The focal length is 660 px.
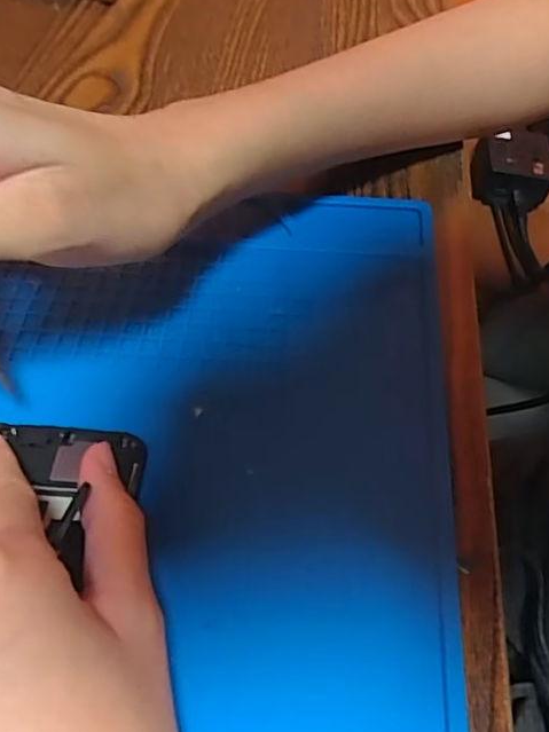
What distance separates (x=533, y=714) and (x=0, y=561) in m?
0.384

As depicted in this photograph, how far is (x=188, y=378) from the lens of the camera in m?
0.242

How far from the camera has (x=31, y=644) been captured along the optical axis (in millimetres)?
143

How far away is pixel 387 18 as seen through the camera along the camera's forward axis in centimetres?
38.2

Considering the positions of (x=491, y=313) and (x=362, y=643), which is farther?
(x=491, y=313)

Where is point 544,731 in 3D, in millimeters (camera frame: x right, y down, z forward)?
(164, 221, 403)

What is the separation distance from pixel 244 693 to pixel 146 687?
0.039 metres

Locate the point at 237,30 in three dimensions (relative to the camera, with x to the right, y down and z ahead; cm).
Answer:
(-2.2, -20.0, 38.3)

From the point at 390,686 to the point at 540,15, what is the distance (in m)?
0.291

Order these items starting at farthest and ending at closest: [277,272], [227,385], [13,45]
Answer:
1. [13,45]
2. [277,272]
3. [227,385]

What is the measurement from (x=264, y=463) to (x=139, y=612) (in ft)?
0.218

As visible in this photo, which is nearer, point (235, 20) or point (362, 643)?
point (362, 643)

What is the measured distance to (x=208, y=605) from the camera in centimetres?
19.8

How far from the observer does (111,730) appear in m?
0.146

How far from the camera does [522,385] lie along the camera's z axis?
590mm

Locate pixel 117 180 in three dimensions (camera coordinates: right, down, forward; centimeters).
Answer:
(-4.6, -5.4, 19.2)

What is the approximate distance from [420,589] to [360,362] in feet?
0.276

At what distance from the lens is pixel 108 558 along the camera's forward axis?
0.592ft

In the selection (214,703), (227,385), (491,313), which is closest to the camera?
(214,703)

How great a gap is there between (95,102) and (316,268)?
6.60 inches

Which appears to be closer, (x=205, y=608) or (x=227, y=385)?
(x=205, y=608)

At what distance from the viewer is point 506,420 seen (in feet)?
1.962

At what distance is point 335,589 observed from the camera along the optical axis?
0.201m
